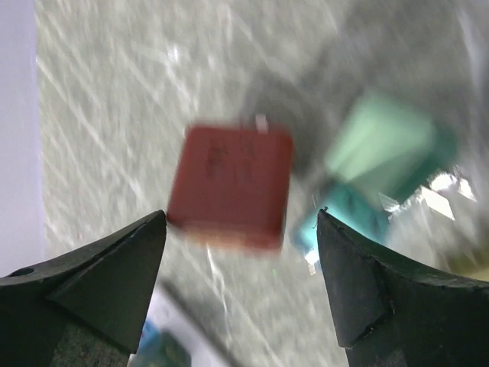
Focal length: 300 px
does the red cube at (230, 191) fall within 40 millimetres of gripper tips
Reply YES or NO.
YES
